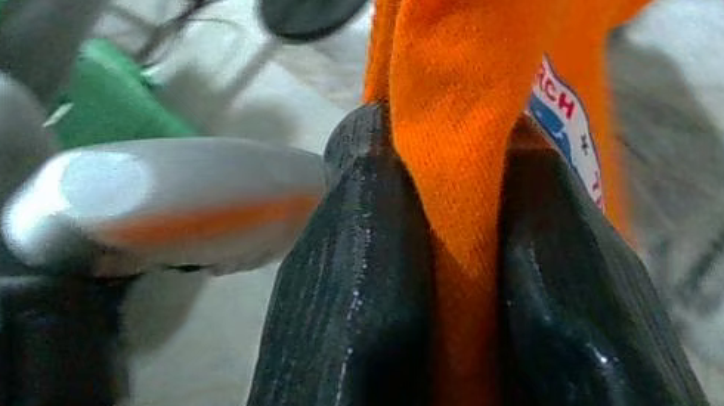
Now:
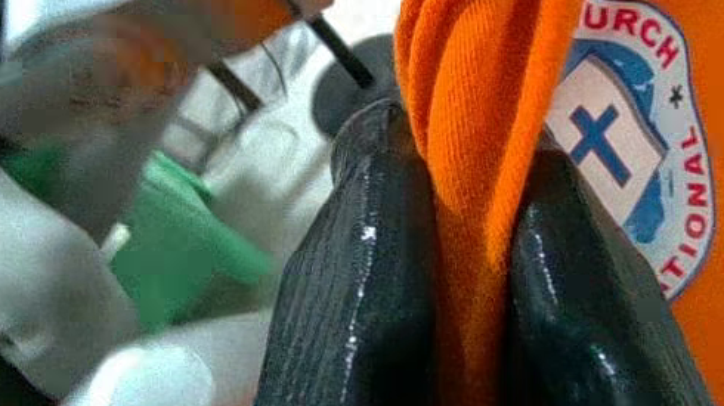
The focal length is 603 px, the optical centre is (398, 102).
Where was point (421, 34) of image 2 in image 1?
moved
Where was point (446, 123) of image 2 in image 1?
moved
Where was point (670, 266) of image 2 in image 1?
out of view
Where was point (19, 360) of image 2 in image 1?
out of view
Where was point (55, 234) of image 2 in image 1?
out of view
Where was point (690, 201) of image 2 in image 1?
out of view
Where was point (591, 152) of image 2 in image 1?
out of view
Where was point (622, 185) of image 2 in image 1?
out of view
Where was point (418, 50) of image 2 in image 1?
moved
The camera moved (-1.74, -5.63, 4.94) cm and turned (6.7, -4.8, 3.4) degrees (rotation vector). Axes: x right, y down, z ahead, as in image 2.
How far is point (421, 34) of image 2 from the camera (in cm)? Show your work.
Same point in image 1: it moved, so can't triangulate
Depth by eye ~ 7.0 cm
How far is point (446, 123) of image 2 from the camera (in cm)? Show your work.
Same point in image 1: it moved, so can't triangulate
Depth by eye ~ 6.7 cm
